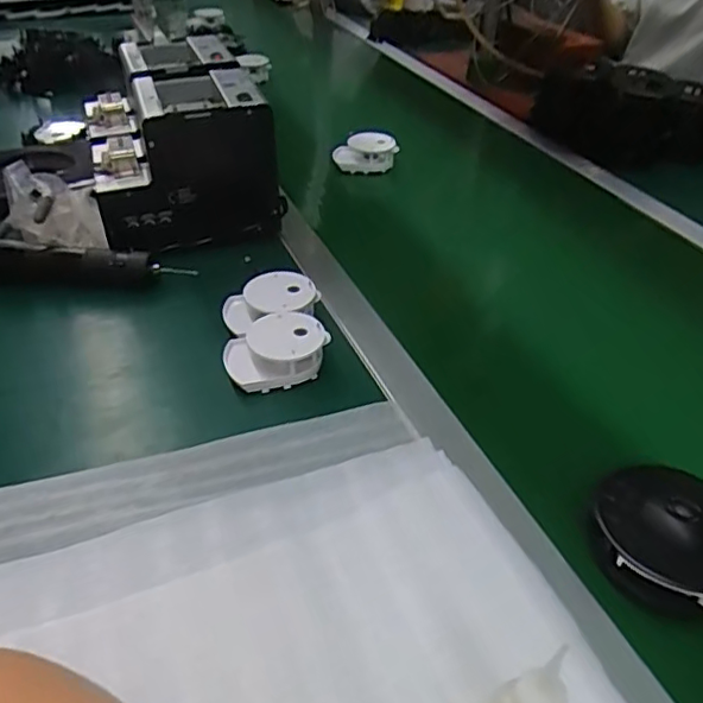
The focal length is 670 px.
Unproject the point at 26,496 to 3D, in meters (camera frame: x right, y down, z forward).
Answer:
(-0.218, 0.098, 0.446)

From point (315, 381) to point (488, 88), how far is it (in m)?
0.921

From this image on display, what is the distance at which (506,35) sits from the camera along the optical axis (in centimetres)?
116.8

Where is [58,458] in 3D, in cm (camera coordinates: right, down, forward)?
(-21.2, 7.8, 48.2)

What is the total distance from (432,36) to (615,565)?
1.398 meters

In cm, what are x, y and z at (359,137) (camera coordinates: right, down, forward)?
(1.1, -29.2, 90.6)

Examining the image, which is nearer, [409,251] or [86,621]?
[86,621]

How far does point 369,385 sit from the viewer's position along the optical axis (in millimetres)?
537

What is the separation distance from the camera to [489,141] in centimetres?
125.2

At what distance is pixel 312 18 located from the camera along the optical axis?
5.744 ft

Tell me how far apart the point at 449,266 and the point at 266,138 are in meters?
0.895

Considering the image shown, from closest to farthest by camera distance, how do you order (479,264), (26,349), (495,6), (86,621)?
(86,621)
(26,349)
(495,6)
(479,264)

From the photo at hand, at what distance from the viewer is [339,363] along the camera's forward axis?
558mm

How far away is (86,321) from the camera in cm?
60.7

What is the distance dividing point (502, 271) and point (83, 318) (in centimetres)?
107.9

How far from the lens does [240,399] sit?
21.08 inches

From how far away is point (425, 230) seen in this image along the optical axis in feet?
4.743

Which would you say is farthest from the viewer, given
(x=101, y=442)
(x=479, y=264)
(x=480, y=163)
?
(x=479, y=264)

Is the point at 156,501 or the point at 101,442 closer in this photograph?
the point at 156,501

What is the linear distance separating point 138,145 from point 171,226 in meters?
0.116

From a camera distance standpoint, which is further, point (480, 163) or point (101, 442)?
point (480, 163)

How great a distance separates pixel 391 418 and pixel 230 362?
0.143 meters

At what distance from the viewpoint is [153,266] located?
65.1 centimetres
